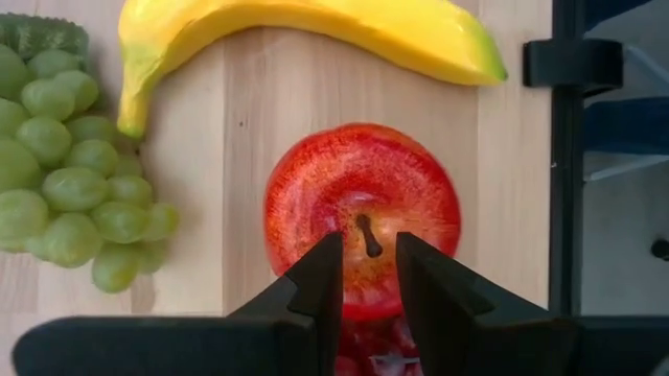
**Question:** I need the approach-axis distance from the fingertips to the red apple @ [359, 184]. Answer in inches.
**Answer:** 0.6 in

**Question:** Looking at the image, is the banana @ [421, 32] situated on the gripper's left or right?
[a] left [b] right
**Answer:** b

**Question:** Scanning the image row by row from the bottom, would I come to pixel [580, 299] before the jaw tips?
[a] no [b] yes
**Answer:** b

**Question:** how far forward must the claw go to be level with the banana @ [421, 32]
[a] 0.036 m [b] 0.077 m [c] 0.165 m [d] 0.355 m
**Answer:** b

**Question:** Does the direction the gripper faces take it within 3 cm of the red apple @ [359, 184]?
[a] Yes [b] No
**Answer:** a

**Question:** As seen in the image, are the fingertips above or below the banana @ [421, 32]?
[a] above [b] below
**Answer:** b

